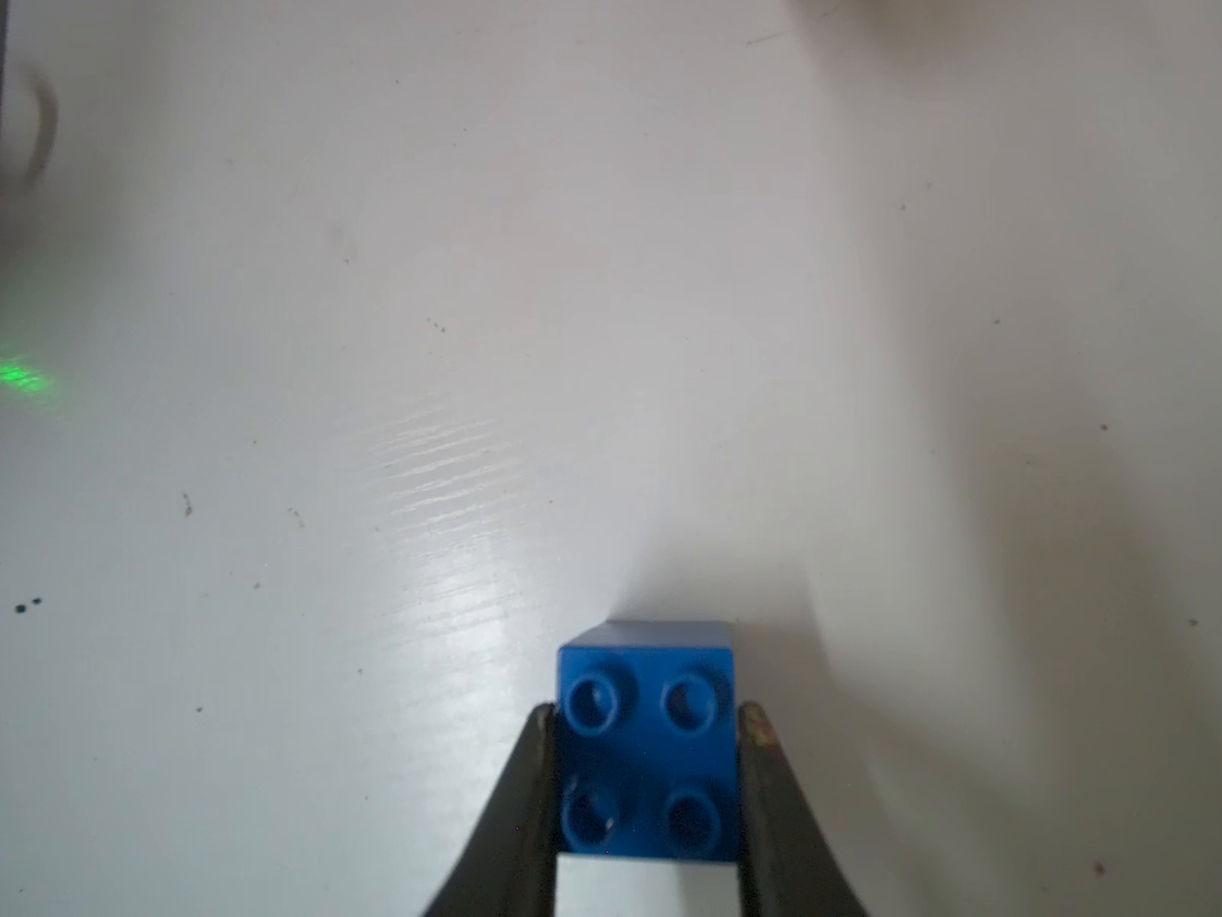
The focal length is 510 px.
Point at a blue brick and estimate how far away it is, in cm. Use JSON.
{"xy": [647, 676], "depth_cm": 8.8}
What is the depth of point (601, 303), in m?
0.139
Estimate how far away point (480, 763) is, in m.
0.122
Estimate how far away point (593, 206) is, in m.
0.144
